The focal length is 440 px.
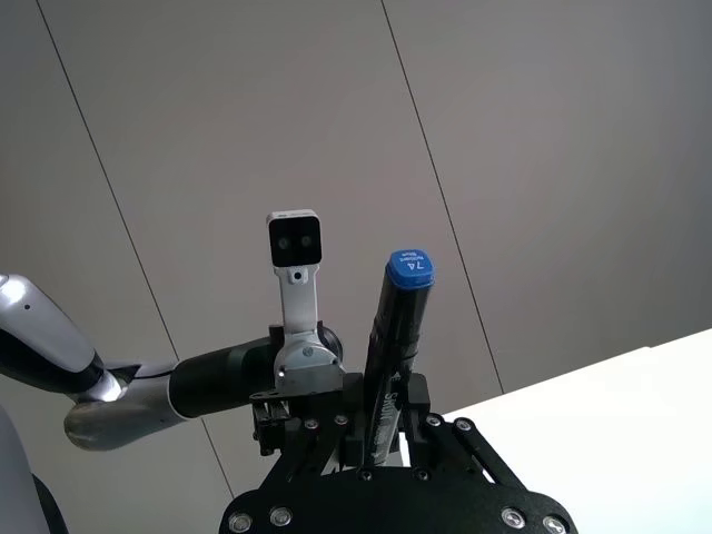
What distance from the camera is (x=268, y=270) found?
144.8 centimetres

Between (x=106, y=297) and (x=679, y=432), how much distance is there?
4.950ft

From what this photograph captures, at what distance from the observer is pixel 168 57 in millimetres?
1334

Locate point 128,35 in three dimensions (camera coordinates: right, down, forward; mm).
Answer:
(-699, -714, 1316)

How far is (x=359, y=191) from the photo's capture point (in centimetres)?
144.5

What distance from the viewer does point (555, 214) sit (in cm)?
148.4

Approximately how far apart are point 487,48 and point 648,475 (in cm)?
131.6

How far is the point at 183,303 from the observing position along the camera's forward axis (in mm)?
1433

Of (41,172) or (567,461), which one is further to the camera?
(41,172)

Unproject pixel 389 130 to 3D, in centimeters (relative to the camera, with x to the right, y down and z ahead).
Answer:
(10.3, -45.3, 142.8)

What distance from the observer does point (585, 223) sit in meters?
1.489

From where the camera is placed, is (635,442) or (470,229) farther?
(470,229)

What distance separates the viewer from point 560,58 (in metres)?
1.435

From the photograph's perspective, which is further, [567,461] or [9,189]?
[9,189]

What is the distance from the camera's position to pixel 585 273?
4.929ft

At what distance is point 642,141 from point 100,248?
5.987 ft

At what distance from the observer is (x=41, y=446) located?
4.925 ft

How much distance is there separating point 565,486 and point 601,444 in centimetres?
10.5

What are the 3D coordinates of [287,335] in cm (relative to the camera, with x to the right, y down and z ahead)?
(-6.1, 5.7, 37.7)

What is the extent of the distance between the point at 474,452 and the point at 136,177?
57.97 inches

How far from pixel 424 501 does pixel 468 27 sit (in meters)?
1.590
